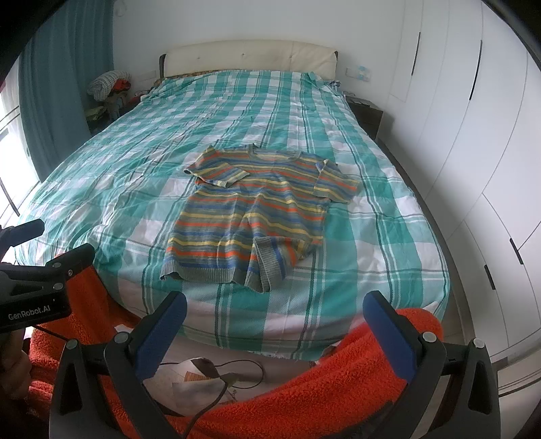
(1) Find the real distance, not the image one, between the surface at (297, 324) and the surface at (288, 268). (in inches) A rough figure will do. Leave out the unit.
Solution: 4
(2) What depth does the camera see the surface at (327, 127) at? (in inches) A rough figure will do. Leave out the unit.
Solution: 35
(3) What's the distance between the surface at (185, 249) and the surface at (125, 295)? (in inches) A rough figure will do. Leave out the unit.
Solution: 7
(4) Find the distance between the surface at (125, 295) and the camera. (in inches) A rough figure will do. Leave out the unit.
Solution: 14
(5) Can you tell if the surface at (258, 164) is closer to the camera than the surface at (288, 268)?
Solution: No.
